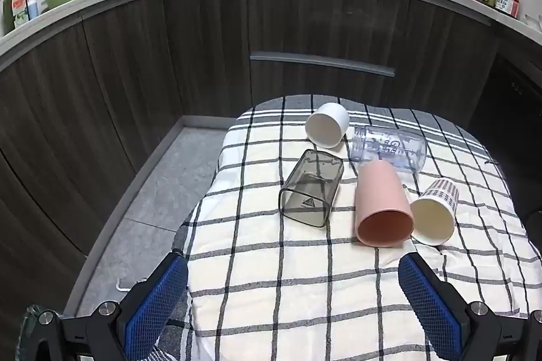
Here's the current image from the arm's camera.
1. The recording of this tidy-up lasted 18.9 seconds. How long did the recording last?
The recording lasted 18.9 seconds.
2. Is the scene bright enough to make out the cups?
Yes, it's well lit
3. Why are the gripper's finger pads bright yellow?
The gripper's finger pads are blue, not yellow.
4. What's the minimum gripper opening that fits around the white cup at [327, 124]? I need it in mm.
66mm.
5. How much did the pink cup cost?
Can't tell from the photo
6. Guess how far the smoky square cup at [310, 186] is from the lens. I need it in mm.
312mm.
